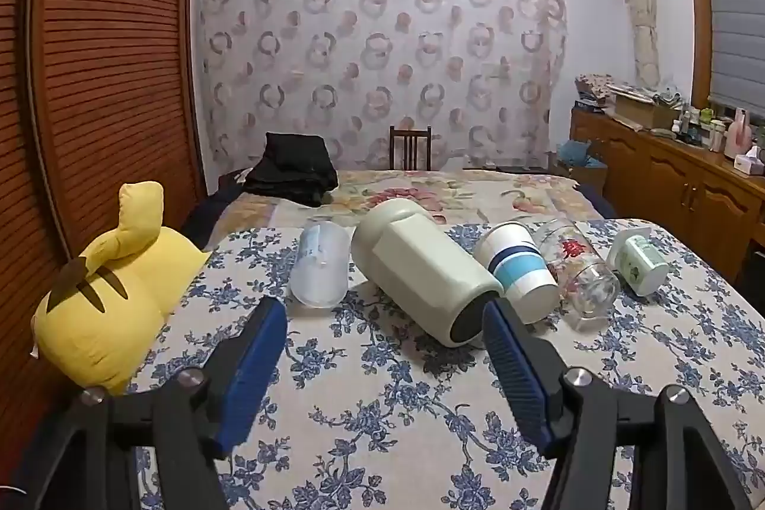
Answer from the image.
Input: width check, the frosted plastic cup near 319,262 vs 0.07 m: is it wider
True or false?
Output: False.
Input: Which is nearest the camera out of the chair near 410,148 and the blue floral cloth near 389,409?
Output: The blue floral cloth.
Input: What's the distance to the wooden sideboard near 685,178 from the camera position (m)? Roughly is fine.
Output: 1.16 m.
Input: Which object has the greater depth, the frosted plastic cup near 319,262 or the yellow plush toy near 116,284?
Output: The yellow plush toy.
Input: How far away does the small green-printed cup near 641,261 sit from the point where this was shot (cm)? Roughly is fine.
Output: 32 cm.
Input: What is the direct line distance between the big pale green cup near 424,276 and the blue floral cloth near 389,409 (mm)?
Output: 107 mm.
